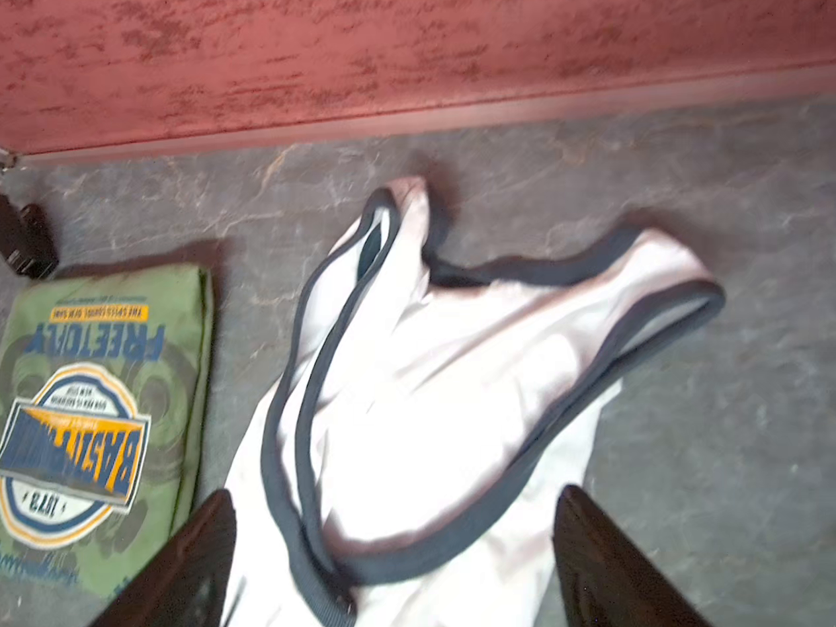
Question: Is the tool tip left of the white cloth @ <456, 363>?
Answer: Yes

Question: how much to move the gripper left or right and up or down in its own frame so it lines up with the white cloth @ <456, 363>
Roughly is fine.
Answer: Right by 2 in, down by 4 in

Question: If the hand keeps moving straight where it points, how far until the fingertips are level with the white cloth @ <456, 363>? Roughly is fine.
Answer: 7 in

